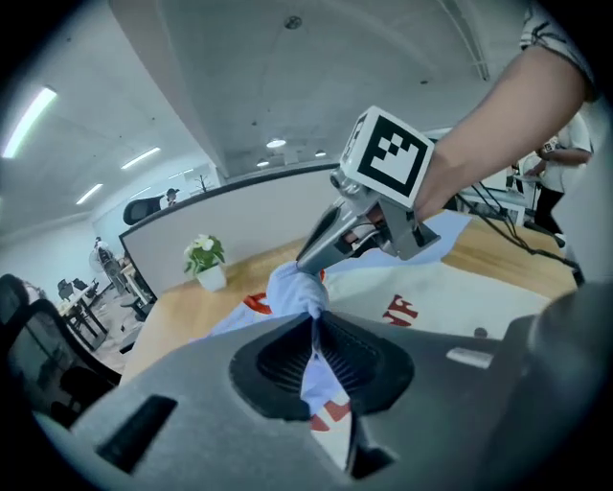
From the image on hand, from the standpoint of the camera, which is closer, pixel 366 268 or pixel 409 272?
pixel 409 272

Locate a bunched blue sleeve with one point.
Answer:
(293, 292)

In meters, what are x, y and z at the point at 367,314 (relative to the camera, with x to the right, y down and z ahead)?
(0.085, 0.106, 0.196)

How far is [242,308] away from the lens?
0.825 feet

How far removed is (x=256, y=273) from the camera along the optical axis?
383mm

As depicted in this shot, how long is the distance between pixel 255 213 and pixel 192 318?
1.157 feet

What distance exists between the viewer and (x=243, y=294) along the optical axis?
30.8 cm

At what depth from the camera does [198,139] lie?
1730 mm

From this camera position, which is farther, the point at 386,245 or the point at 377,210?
the point at 386,245

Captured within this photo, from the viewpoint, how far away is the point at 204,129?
1574 millimetres

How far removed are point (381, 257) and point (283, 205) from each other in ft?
1.181

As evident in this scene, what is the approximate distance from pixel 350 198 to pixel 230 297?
0.333 meters

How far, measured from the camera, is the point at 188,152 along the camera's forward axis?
9.937 feet

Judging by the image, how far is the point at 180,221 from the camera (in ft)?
1.161

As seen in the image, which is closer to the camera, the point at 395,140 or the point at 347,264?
the point at 395,140

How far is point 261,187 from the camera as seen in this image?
1.464ft

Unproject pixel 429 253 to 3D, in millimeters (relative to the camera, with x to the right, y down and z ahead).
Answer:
(265, 23, 269)

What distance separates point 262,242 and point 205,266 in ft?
0.740
